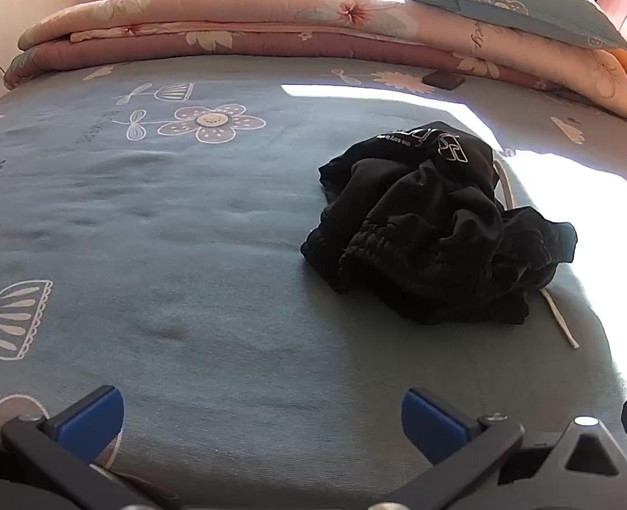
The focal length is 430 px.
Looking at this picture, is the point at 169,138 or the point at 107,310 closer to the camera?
the point at 107,310

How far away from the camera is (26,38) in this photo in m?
1.015

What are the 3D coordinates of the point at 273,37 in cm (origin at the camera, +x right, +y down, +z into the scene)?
(-9.0, -58.0, 102.8)

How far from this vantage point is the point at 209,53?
3.453ft

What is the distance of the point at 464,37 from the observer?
0.960m

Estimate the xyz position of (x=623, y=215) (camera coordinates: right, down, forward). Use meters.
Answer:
(0.506, -0.075, 0.555)

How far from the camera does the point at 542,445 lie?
81 millimetres

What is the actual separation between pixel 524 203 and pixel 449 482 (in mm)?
555

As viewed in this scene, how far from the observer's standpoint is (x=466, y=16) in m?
0.947

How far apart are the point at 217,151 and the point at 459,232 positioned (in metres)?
0.387

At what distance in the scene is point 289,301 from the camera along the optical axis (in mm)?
376

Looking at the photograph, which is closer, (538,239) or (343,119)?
(538,239)

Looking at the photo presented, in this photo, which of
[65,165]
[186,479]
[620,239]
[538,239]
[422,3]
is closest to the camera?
[186,479]

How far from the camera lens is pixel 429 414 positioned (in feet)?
0.375

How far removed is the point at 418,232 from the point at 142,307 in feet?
0.820

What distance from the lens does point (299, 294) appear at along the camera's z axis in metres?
0.383

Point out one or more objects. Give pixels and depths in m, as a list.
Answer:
- heap mid-bed [154,247]: 0.424 m

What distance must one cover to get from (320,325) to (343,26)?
0.920m
